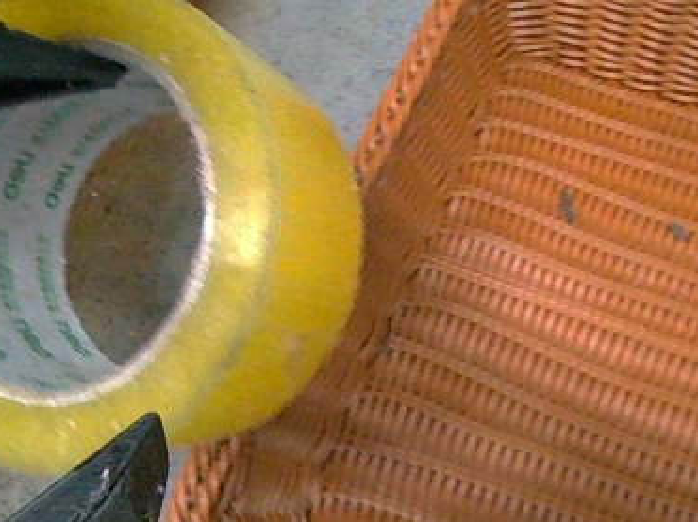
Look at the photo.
the tape at 119,238 or the basket at 627,334 nearest fingertips: the basket
